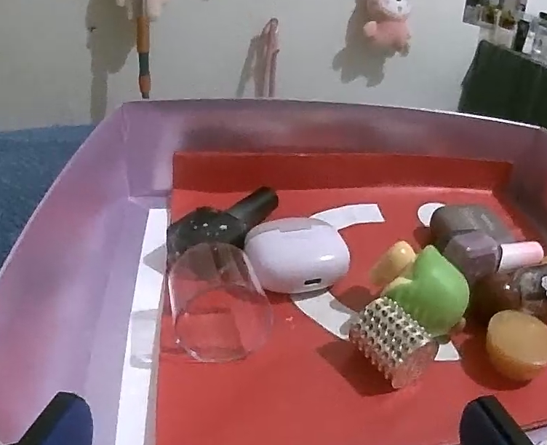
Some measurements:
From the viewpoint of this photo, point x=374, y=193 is 30.9 centimeters away.
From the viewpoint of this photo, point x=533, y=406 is 16.1 centimeters away.
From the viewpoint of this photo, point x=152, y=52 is 124.5 centimeters away.
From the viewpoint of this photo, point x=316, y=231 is 22.5 centimeters away.
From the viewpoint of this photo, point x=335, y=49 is 136.8 centimeters away.
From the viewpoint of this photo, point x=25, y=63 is 116.0 centimeters away.
